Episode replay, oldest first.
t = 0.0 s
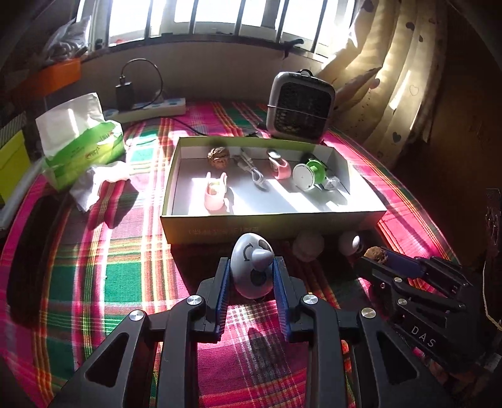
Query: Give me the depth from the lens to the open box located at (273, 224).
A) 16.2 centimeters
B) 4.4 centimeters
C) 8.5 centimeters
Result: A
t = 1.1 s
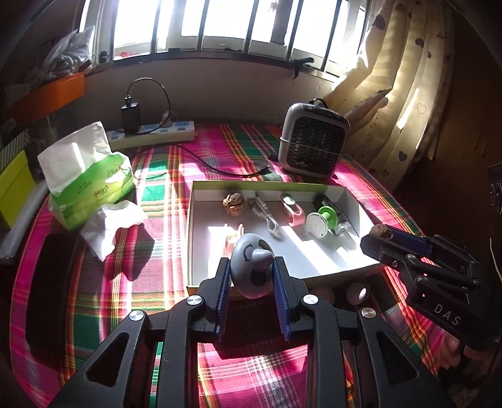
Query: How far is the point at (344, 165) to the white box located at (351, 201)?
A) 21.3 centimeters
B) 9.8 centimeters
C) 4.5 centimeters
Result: A
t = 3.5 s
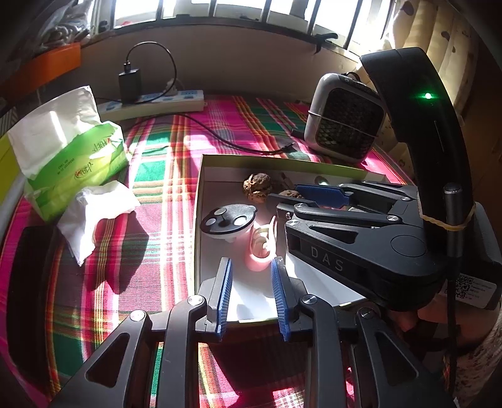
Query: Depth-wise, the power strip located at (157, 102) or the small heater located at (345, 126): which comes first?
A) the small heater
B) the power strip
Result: A
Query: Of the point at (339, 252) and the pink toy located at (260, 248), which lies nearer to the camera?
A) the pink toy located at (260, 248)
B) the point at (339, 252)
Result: B
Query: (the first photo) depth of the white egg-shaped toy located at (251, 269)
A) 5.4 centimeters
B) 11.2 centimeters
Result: B
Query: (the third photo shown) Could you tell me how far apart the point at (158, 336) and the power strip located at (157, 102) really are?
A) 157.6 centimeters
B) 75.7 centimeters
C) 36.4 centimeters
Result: C
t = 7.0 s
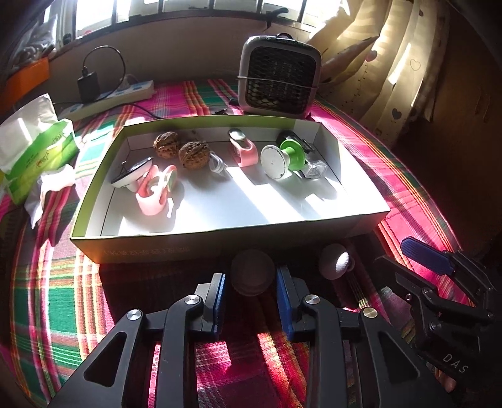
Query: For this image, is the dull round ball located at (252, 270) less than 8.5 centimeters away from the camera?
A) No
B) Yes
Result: A
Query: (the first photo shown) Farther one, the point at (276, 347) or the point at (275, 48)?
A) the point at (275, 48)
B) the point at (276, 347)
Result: A
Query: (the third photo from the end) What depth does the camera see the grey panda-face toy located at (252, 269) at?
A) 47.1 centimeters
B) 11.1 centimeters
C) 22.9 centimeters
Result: B
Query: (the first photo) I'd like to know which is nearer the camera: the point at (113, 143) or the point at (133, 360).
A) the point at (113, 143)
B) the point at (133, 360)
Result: B
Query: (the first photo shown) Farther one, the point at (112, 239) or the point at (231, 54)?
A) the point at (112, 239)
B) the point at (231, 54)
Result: B
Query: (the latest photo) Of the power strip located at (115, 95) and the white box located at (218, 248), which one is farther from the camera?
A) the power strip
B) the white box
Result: A
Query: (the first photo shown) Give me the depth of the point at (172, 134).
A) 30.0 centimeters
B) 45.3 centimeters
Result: A
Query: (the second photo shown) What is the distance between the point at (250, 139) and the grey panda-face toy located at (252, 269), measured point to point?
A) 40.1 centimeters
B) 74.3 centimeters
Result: A
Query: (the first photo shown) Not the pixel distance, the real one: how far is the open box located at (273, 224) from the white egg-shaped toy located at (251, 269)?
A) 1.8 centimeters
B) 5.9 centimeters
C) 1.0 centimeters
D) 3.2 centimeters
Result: B
